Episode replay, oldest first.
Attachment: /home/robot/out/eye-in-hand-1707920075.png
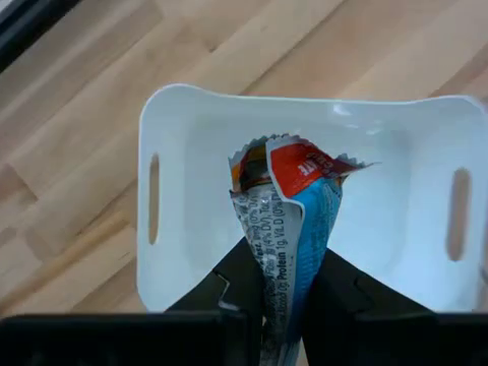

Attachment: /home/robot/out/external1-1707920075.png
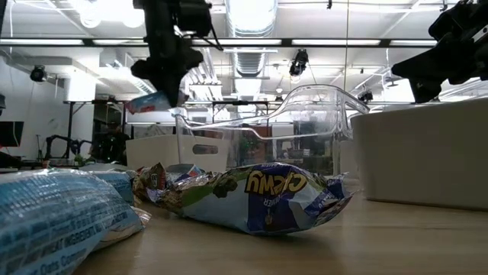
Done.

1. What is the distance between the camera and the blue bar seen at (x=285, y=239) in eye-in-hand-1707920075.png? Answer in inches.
2.7
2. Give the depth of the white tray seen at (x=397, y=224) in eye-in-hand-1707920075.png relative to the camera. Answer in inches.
10.2
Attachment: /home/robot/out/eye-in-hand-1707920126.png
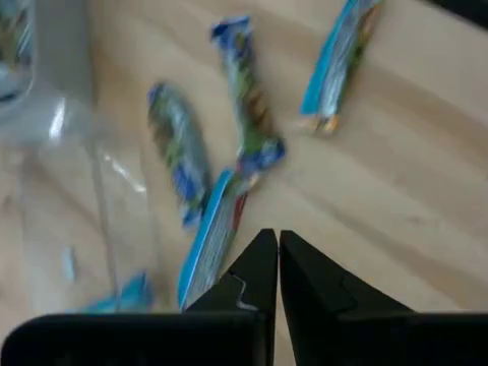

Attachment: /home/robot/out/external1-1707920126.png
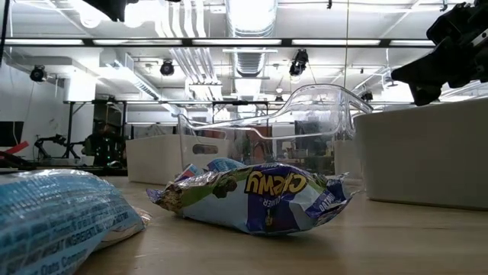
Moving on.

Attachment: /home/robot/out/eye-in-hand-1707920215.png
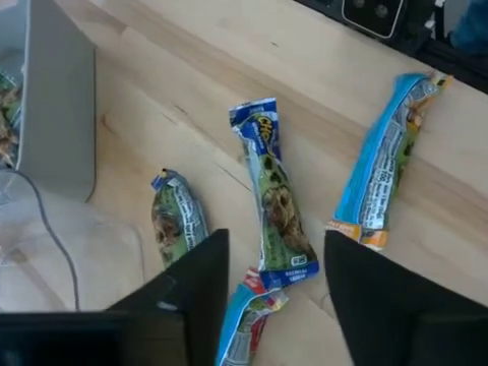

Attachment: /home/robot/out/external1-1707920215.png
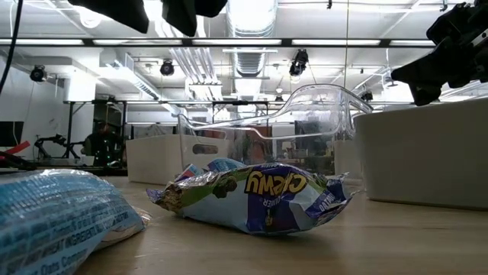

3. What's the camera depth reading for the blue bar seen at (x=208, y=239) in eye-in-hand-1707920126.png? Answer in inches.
10.1
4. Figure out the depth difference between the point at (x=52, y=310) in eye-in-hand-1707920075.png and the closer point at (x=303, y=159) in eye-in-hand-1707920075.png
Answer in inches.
8.3
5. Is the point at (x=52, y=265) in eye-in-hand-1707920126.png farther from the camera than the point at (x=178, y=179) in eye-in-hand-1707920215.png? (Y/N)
Y
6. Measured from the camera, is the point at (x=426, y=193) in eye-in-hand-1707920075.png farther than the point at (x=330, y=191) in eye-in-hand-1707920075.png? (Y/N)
Y
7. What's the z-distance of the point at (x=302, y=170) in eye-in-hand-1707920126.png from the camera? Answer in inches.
10.8
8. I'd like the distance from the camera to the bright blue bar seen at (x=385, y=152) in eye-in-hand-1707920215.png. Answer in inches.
8.2
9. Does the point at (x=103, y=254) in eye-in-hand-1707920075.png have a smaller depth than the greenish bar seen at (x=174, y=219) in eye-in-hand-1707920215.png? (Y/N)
N
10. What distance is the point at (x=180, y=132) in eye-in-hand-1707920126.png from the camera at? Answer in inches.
11.2
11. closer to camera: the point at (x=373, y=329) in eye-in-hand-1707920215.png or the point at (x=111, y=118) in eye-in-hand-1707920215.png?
point at (x=373, y=329) in eye-in-hand-1707920215.png
